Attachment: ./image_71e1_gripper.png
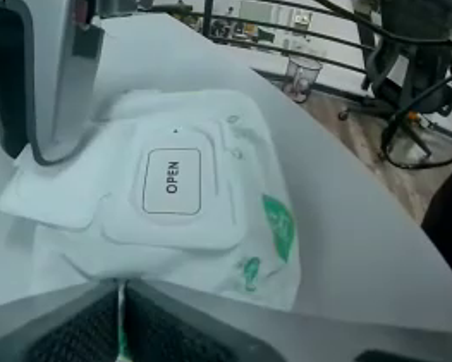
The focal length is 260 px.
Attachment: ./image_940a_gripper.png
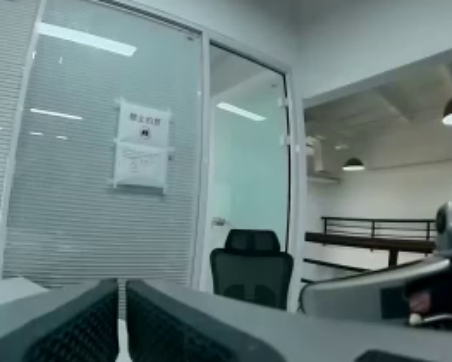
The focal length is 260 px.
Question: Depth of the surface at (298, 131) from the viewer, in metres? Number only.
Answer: 2.363

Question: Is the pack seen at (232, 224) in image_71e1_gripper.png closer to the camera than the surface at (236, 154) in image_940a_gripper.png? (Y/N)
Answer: Y.

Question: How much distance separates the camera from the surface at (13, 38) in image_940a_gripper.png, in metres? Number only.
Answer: 0.919

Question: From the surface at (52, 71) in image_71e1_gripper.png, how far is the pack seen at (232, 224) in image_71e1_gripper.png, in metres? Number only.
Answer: 0.112

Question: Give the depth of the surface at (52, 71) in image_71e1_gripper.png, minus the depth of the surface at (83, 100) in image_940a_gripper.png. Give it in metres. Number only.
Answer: -1.100

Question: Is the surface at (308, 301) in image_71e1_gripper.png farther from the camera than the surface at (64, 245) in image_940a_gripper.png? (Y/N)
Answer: N.

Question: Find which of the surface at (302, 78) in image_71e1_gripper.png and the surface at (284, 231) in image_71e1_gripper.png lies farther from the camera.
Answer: surface at (302, 78) in image_71e1_gripper.png

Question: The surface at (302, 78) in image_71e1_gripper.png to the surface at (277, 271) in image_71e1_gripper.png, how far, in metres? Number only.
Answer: 1.907

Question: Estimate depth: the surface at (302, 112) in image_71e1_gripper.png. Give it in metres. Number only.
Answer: 0.298

